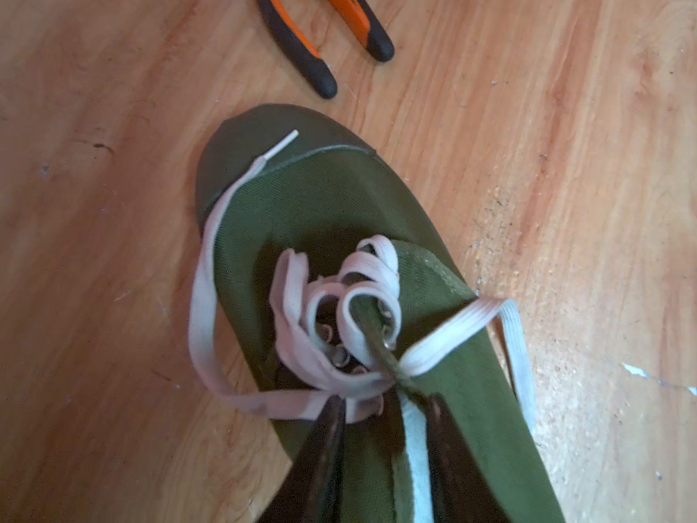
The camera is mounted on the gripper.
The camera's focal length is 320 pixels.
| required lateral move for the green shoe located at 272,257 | Left |
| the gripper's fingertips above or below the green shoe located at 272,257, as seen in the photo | Below |
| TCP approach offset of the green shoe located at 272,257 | 57 millimetres |
